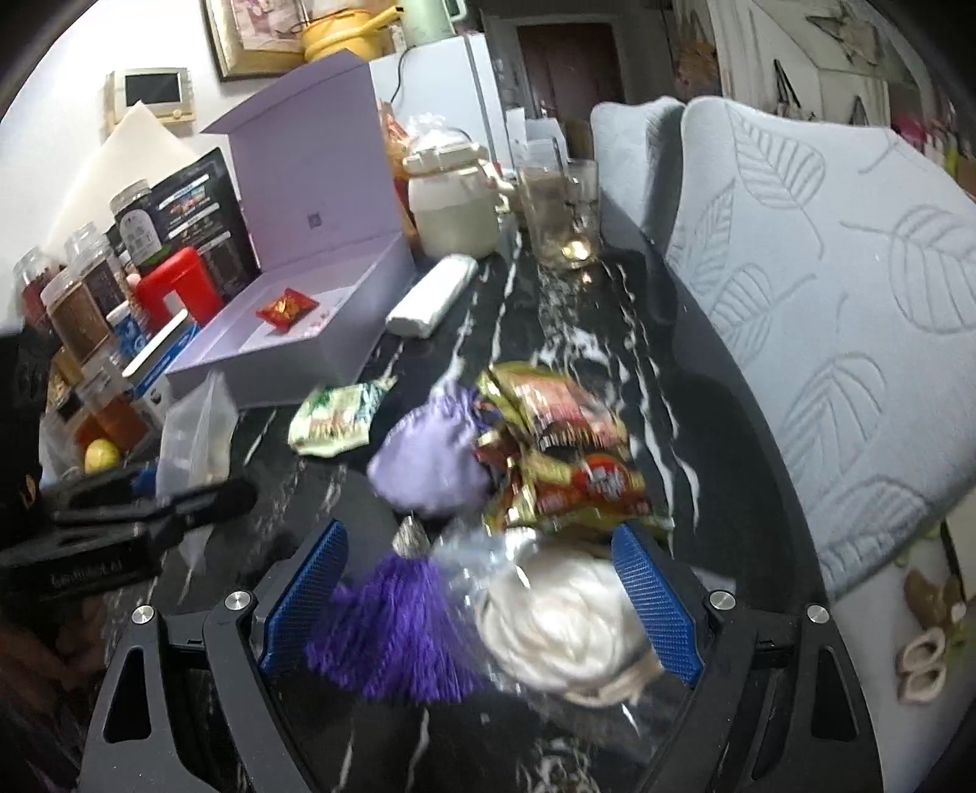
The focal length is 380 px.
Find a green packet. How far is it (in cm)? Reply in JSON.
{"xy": [333, 421], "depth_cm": 23.5}
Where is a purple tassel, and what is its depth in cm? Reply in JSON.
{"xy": [397, 629], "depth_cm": 14.1}
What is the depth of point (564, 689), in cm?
10.5
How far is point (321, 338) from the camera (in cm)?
24.1
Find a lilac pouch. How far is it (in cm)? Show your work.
Position in the image: (434, 458)
Endpoints: (395, 508), (477, 425)
Apparent size = √((477 − 395)² + (508 − 425)²) = 117 px
True size ≈ 5.8 cm
Distance = focal length × true size / apparent size = 380 × 5.8 / 117 = 18.8 cm
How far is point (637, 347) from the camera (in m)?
0.252
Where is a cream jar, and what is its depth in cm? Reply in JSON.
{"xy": [452, 208], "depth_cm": 35.5}
